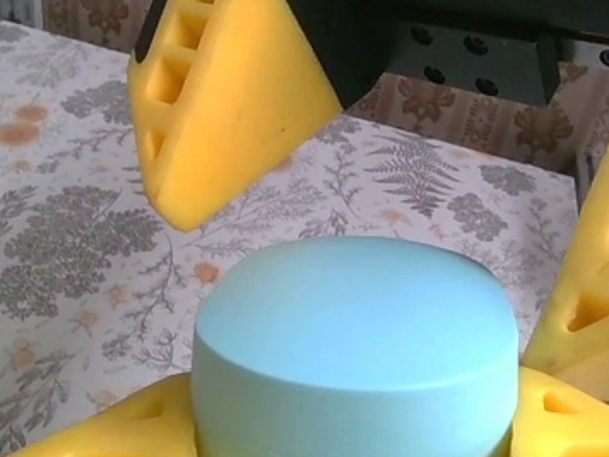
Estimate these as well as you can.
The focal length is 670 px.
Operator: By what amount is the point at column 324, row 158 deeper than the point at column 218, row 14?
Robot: 53.1 cm
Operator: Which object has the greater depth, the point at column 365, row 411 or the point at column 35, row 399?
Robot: The point at column 35, row 399
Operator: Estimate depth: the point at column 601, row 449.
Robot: 7.5 cm
